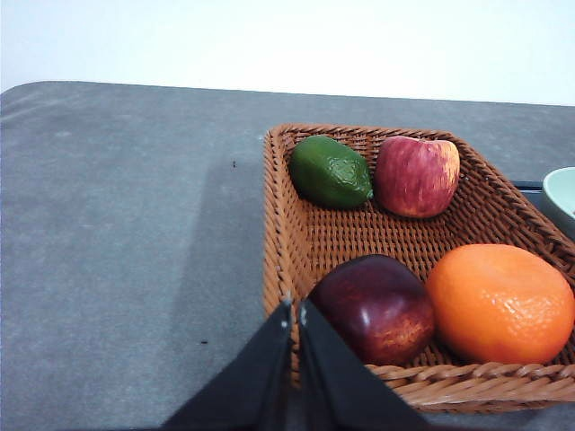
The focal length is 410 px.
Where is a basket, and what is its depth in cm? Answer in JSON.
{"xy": [310, 238], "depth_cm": 33.6}
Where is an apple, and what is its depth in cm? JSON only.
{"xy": [416, 175], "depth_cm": 33.3}
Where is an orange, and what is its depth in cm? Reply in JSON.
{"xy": [504, 305], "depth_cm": 20.8}
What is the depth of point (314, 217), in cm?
36.3
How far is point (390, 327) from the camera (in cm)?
19.6
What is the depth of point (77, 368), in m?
0.235
